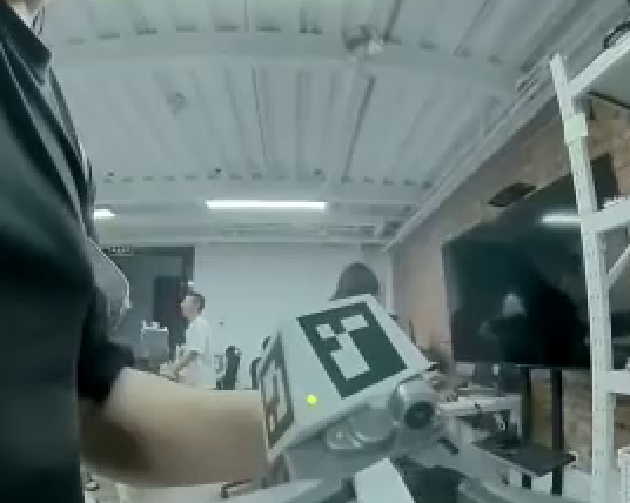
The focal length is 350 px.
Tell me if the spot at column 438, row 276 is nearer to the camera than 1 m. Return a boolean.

false

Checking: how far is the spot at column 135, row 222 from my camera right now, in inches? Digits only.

171.7

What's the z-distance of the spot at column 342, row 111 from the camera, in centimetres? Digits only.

263.8

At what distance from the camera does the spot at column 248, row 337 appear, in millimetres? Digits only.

4821

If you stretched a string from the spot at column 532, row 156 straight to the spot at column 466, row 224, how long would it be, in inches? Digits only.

38.8

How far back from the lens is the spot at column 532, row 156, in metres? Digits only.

1.925

